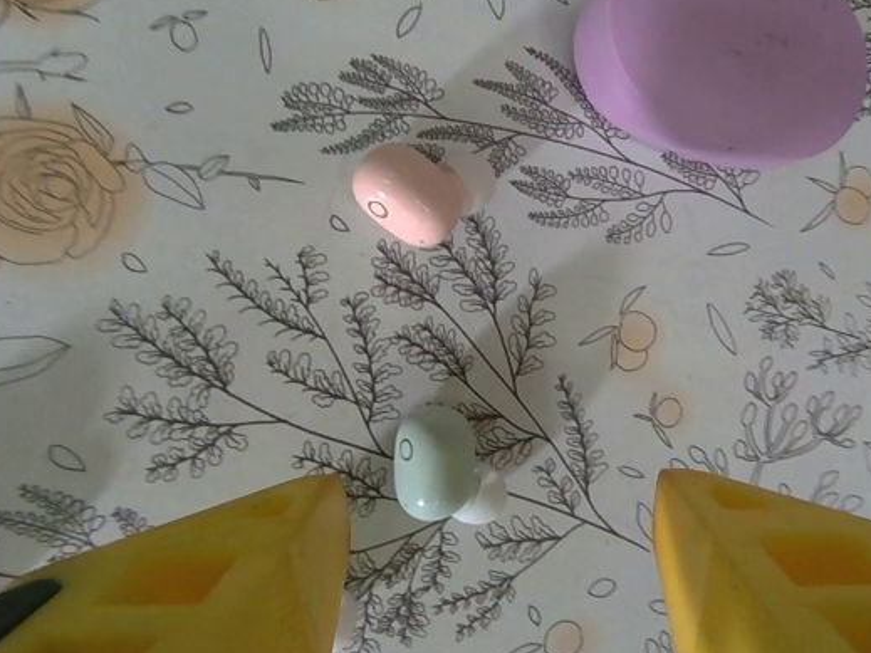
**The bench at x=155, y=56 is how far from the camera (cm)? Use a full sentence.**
Seen from the camera, the bench at x=155, y=56 lies at a depth of 12.0 cm.

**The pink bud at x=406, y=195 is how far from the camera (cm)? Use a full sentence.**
Seen from the camera, the pink bud at x=406, y=195 lies at a depth of 11.9 cm.

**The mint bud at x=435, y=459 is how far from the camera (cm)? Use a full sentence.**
Seen from the camera, the mint bud at x=435, y=459 lies at a depth of 12.5 cm.

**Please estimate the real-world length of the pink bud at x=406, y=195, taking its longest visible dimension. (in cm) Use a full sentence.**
Tip to tip, the pink bud at x=406, y=195 measures about 2.3 cm.

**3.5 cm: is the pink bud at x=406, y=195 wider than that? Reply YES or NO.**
NO.

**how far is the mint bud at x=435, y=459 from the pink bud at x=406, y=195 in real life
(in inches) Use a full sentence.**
The pink bud at x=406, y=195 and the mint bud at x=435, y=459 are 2.0 in apart.

